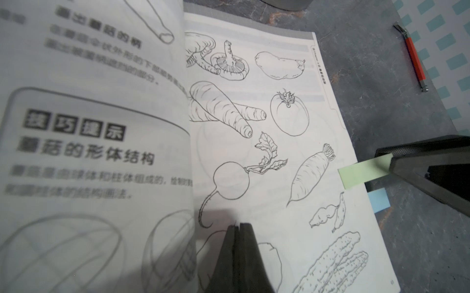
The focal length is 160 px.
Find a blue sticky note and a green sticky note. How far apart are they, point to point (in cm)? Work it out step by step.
Blue sticky note: pixel (377, 195), depth ≈ 17.5 cm
Green sticky note: pixel (368, 170), depth ≈ 17.1 cm
Gap across the image ≈ 3.0 cm
Depth gap = 17.5 - 17.1 = 0.4 cm
Total distance = √(gap across the image² + depth gap²) = √(3.0² + 0.4²) = 3.0 cm
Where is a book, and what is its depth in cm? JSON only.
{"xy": [173, 131], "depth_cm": 8.1}
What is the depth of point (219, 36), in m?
0.146
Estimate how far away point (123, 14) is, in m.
0.074
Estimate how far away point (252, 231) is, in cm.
8.6
